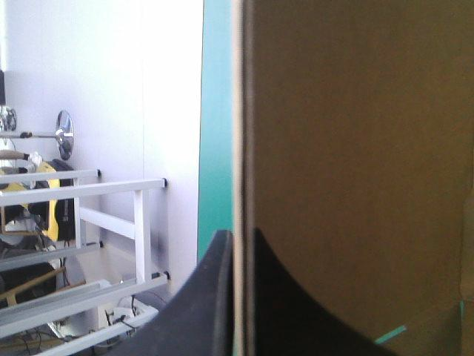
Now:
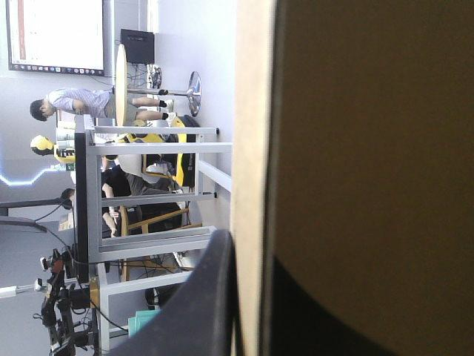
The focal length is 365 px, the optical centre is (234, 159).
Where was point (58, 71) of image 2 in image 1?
out of view
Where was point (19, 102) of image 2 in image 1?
out of view
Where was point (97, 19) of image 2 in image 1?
out of view
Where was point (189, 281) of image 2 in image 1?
on the gripper
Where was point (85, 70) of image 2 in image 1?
out of view
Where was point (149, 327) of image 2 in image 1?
on the gripper
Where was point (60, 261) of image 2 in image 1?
out of view
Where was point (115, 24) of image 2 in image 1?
out of view
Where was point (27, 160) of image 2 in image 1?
out of view
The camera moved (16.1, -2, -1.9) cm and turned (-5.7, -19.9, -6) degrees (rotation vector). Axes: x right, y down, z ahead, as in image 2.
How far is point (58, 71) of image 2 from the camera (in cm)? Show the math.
In image 1: out of view, so can't triangulate
Depth by eye ~ 489.6 cm
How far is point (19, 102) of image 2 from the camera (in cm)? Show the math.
In image 1: out of view, so can't triangulate
Depth by eye ~ 471.9 cm
